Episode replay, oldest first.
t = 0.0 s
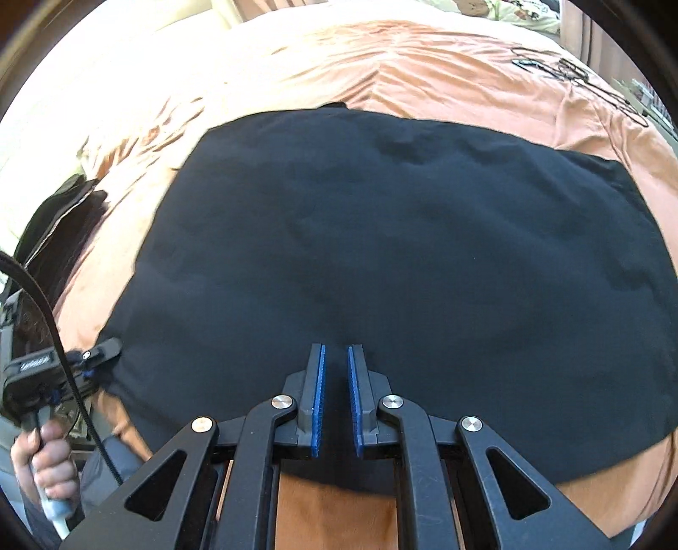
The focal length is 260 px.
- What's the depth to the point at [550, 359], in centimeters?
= 10.8
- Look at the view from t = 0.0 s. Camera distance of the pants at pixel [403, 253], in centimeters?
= 14.2
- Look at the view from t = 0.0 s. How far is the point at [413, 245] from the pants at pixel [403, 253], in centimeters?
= 0.8
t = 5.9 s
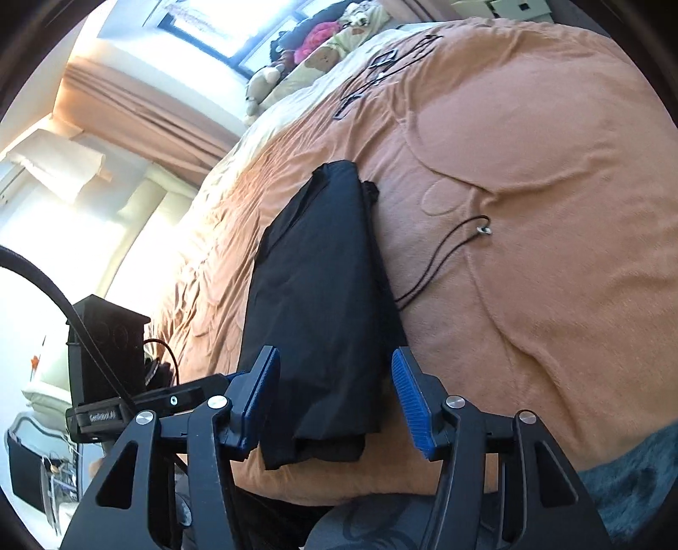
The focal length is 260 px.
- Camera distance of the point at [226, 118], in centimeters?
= 127.3
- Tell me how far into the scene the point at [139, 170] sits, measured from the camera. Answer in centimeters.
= 124.2
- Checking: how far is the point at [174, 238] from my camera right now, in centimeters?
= 135.6
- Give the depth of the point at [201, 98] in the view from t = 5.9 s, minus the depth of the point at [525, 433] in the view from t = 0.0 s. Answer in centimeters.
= 102.6
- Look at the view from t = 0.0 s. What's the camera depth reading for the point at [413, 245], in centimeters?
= 14.2
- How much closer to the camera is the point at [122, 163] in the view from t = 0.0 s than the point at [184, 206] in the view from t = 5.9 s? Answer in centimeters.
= 103.9
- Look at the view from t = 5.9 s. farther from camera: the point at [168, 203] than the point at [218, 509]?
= yep
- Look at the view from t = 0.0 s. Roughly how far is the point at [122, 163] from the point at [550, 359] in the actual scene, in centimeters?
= 78.7
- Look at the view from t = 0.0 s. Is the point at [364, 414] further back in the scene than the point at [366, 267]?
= nope
